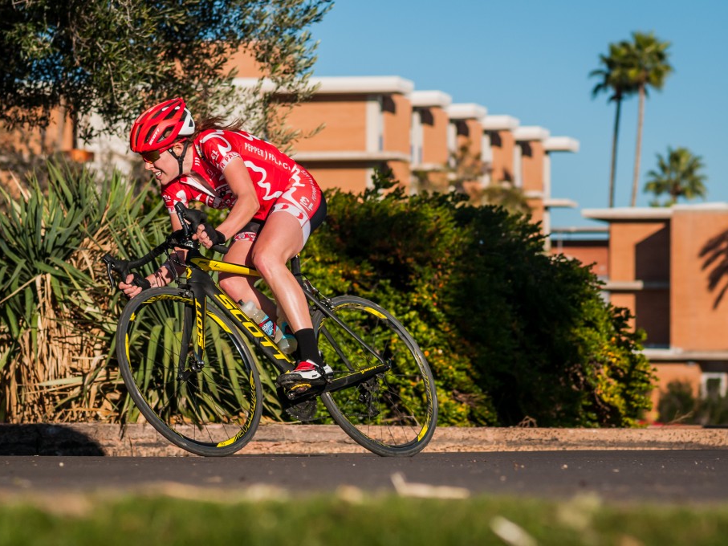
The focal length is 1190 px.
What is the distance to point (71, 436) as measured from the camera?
7.91 metres

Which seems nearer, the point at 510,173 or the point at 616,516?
the point at 616,516

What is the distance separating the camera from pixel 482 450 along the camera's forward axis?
8.63 meters

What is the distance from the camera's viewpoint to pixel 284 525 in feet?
10.6

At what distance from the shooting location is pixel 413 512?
343 centimetres

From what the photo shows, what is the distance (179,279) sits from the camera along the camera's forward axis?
21.3 feet

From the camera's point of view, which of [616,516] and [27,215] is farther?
[27,215]

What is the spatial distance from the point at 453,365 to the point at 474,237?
1464 mm

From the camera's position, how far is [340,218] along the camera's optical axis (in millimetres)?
10553

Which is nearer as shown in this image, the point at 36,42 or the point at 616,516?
the point at 616,516

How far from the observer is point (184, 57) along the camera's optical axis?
37.2 feet

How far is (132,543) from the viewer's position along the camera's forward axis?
3.06m

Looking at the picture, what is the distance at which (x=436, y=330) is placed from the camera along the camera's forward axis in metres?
10.4

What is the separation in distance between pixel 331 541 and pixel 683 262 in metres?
54.1

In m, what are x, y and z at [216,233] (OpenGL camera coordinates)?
(-0.73, 0.20, -5.89)

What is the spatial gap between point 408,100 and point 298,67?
49858 mm

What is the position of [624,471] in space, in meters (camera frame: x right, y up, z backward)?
(1.15, -0.88, -5.28)

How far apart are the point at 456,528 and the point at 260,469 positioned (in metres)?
2.08

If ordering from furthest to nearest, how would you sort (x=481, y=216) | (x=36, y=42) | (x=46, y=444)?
(x=481, y=216)
(x=36, y=42)
(x=46, y=444)

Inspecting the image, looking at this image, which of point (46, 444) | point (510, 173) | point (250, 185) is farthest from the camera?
point (510, 173)

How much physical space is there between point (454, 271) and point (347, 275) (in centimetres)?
95

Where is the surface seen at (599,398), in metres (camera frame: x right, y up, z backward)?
(2.28, -1.22, -11.54)

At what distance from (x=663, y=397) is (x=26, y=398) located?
3683cm
